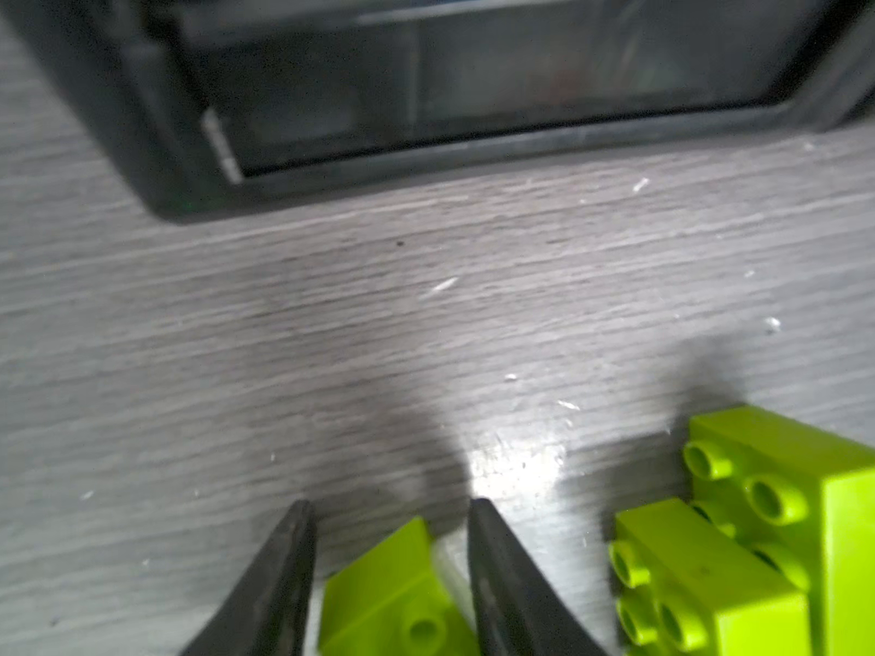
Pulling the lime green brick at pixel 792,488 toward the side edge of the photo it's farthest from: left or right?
left
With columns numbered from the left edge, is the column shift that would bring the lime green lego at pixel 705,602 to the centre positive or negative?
negative
